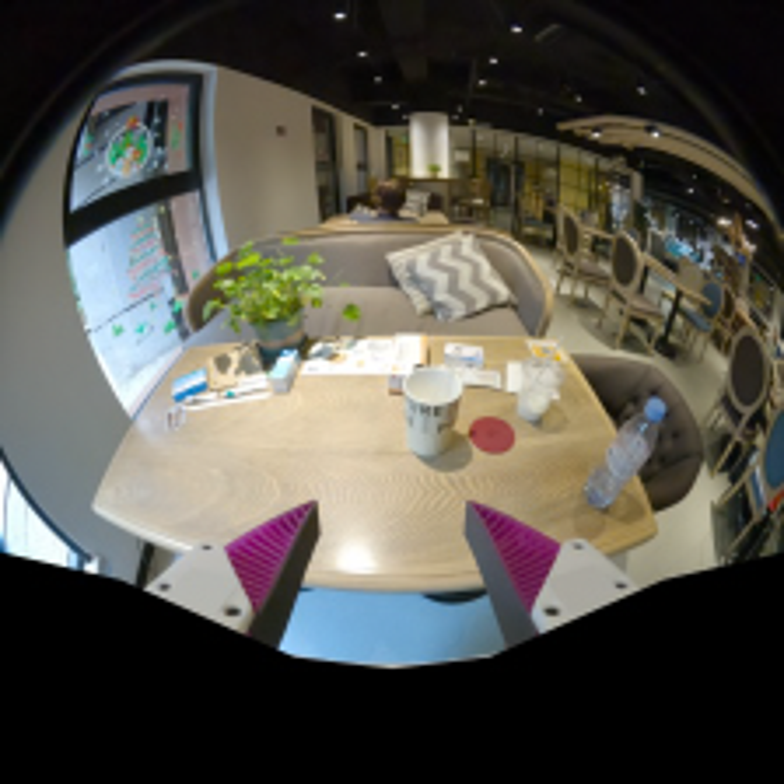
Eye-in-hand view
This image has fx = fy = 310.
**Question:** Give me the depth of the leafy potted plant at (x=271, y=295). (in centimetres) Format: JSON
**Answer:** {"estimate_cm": 62.6}

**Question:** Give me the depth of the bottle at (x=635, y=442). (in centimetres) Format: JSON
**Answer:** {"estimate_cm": 32.4}

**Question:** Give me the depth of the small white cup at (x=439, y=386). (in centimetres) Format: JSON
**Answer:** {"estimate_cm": 50.3}

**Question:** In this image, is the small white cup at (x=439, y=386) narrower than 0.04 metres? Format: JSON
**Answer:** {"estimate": false}

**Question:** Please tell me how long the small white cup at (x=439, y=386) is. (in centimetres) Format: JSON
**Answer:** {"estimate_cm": 14.6}

